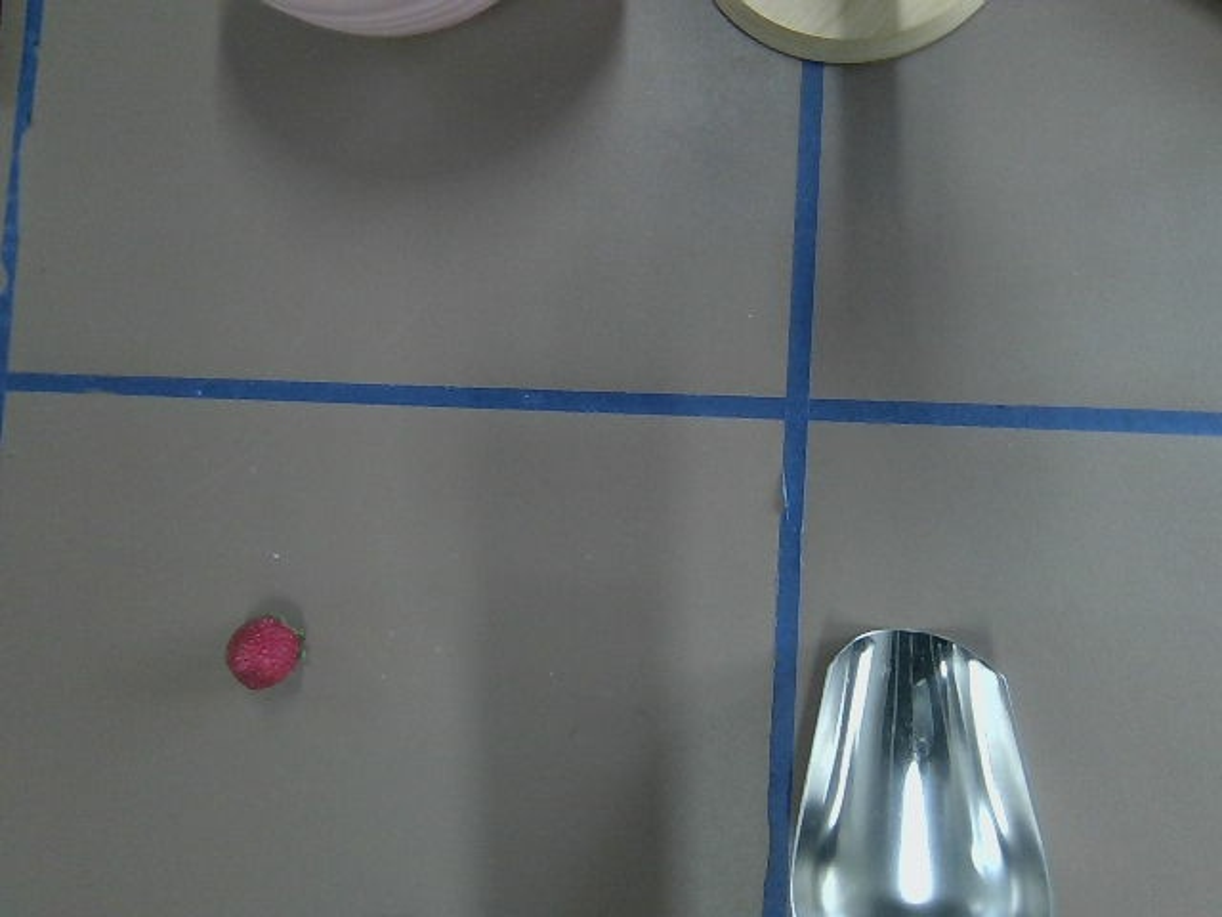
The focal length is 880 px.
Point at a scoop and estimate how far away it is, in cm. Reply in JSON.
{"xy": [917, 784], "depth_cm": 35.5}
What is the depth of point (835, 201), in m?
0.395
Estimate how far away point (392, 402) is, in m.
0.418
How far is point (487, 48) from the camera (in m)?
0.422
